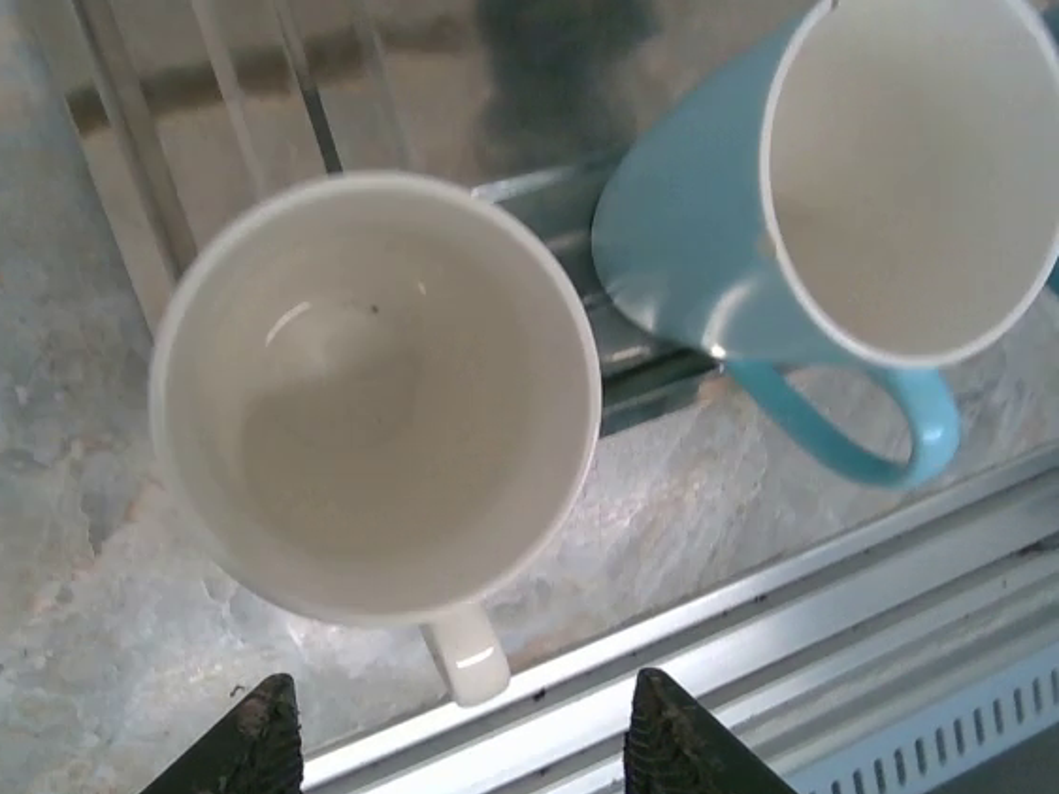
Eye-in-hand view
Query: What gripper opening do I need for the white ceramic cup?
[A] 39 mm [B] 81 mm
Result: B
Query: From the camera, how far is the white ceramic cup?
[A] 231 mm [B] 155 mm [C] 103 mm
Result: A
